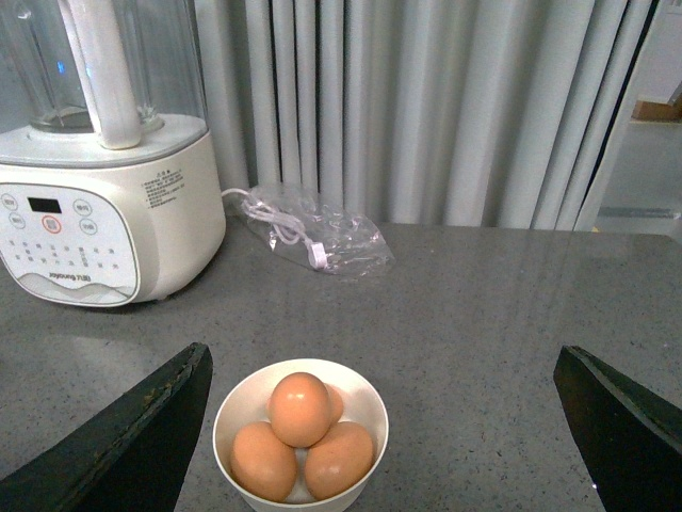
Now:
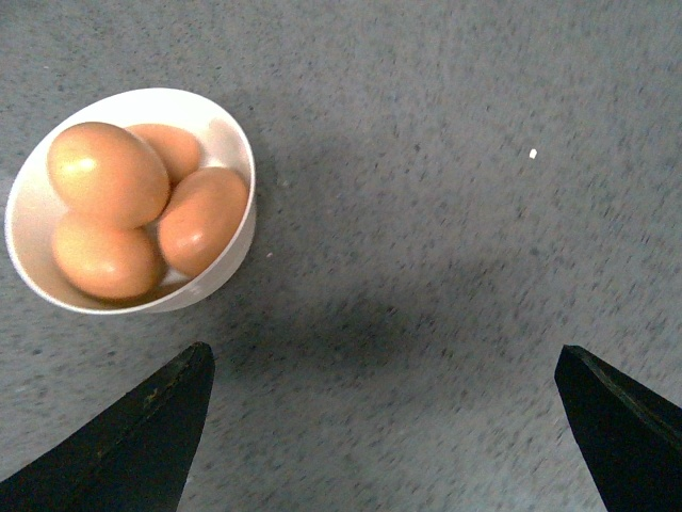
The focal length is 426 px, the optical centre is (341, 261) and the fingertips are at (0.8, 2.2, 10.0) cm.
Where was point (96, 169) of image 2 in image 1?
[303, 400]
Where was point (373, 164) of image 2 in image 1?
[463, 456]
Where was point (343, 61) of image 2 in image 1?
[448, 376]
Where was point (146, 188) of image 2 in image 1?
[321, 422]
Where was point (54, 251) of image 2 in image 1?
[236, 441]
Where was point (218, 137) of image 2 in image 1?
[362, 403]
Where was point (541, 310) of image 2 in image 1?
out of view
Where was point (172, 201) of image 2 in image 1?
[326, 436]
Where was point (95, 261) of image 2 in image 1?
[260, 461]
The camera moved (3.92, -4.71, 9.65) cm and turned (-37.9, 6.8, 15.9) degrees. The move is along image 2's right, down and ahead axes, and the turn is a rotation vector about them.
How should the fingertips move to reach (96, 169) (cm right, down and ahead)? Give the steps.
Same point in image 1: (303, 400)
Lens distortion: small
Without the rotation = (303, 400) rotated by (37.9, -6.8, -15.9) degrees = (250, 124)
Parallax in x = 250 - 96 = 154 px
Pixels from centre = 250 - 341 = -91 px
Depth = (focal length * move right - pixels from centre * move ahead) / parallax = (426 * 3.92 - (-91) * 9.65) / 154 = (1669.92 - (-878.15)) / 154 = 2548.07 / 154 = 16.5 cm
Right of the camera ≈ -9.6 cm
Down from the camera ≈ -3.6 cm
Offset = (right, down, depth) - fingertips = (-9.6, -3.6, 16.5) - (0.8, 2.2, 10.0) = (-10.4, -5.8, 6.5) cm
Would the fingertips close on that exact spot? no
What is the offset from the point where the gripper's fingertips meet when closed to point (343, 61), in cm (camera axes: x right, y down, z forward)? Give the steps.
Same point in image 1: (448, 376)
Lens distortion: small
Without the rotation = (448, 376) rotated by (37.9, -6.8, -15.9) degrees = (387, 57)
Parallax in x = 387 - 343 = 44 px
Pixels from centre = 387 - 341 = 46 px
Depth = (focal length * move right - pixels from centre * move ahead) / parallax = (426 * 3.92 - 46 * 9.65) / 44 = (1669.92 - 443.9) / 44 = 1226.02 / 44 = 27.9 cm
Right of the camera ≈ 0.1 cm
Down from the camera ≈ -13.3 cm
Offset = (right, down, depth) - fingertips = (0.1, -13.3, 27.9) - (0.8, 2.2, 10.0) = (-0.7, -15.5, 17.9) cm
Would the fingertips close on that exact spot? no
